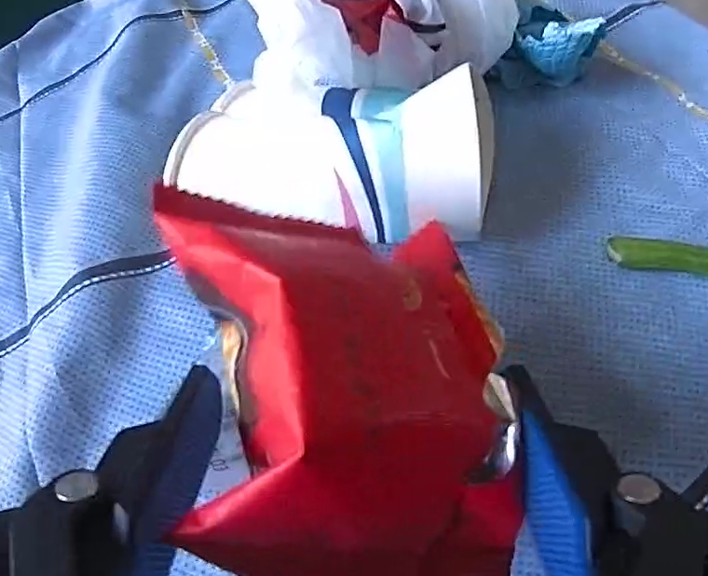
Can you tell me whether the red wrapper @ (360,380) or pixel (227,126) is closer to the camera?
the red wrapper @ (360,380)

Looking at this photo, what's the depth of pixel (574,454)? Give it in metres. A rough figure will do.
0.09 metres

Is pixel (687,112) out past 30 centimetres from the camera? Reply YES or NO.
NO

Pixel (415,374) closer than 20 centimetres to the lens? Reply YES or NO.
YES

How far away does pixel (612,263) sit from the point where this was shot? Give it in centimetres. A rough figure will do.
17 centimetres

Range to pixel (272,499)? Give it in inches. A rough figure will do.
3 inches

